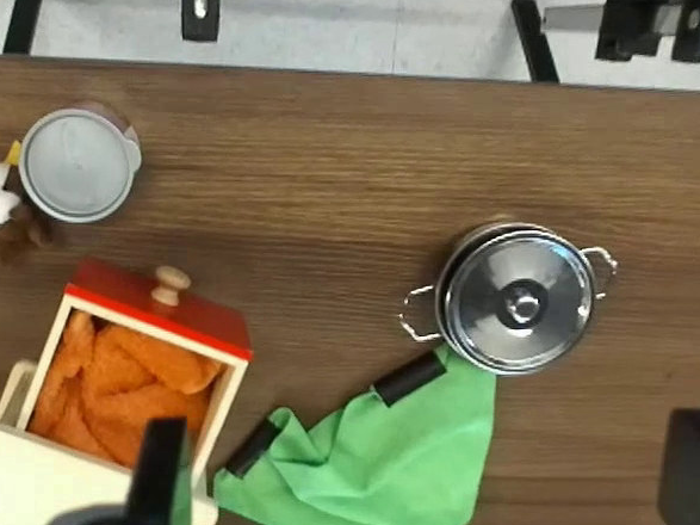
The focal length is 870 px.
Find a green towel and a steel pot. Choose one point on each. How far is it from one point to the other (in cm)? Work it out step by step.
Green towel: pixel (359, 486), depth ≈ 62.6 cm
Steel pot: pixel (518, 289), depth ≈ 56.4 cm
Offset across the image ≈ 16.7 cm
Depth offset = 62.6 − 56.4 = 6.2 cm
Straight-line distance = √(offset across the image² + depth offset²) = √(16.7² + 6.2²) = 17.8 cm
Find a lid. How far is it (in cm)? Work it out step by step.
Location: (78, 158)
Opposite edges: (24, 148), (131, 184)
Apparent size = √((131 − 24)² + (184 − 148)²) = 113 px
True size ≈ 6.5 cm
Depth = focal length × true size / apparent size = 870 × 6.5 / 113 = 50.0 cm
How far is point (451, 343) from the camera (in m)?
0.589
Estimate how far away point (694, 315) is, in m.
0.625
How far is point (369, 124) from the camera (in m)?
0.566
